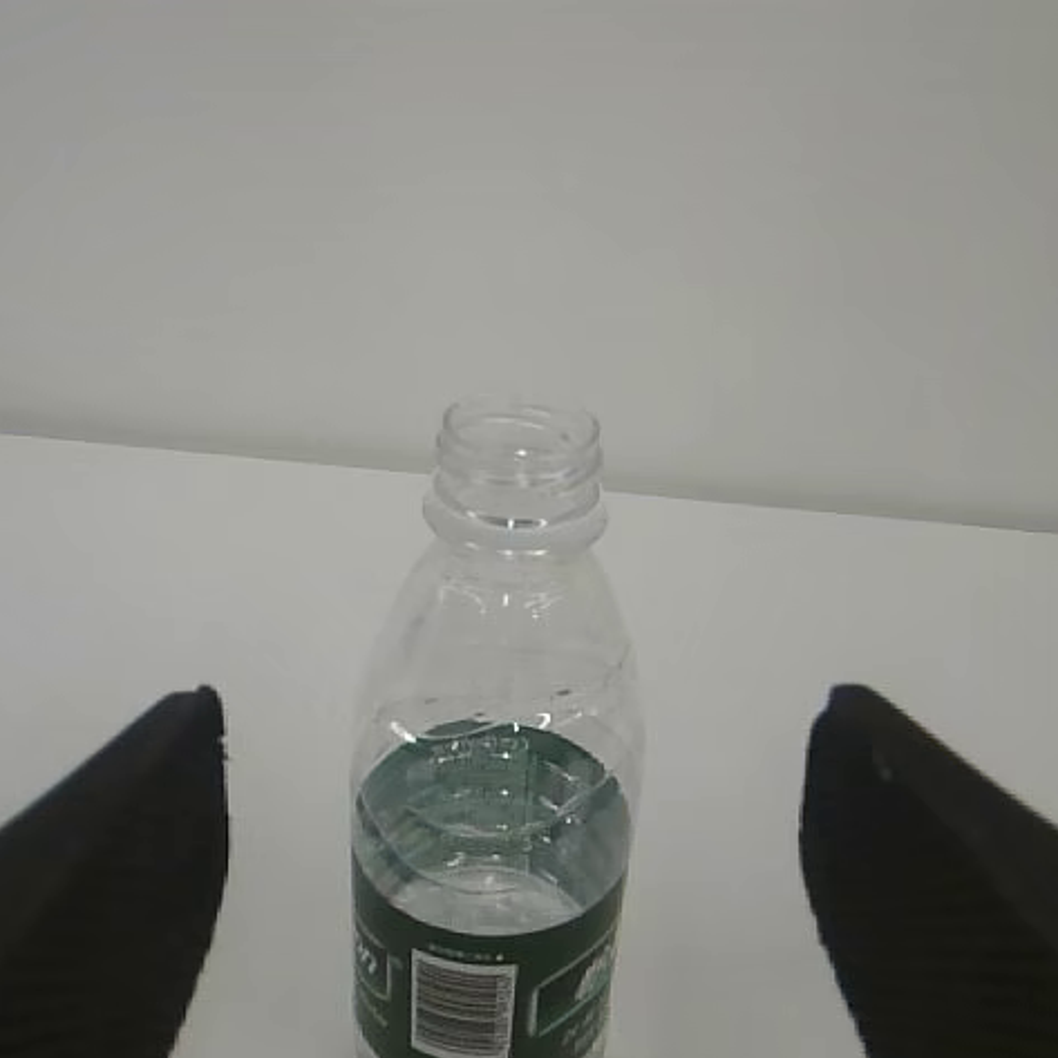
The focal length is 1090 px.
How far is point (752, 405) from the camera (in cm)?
53.9
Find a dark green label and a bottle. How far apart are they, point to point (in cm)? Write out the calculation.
Dark green label: pixel (448, 1000), depth ≈ 21.9 cm
Bottle: pixel (497, 761), depth ≈ 20.7 cm
Offset in the image plane ≈ 5.1 cm
Depth offset = 21.9 − 20.7 = 1.2 cm
Total distance = √(offset in the image plane² + depth offset²) = √(5.1² + 1.2²) = 5.2 cm
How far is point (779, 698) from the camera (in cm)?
41.0
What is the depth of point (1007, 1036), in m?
0.074
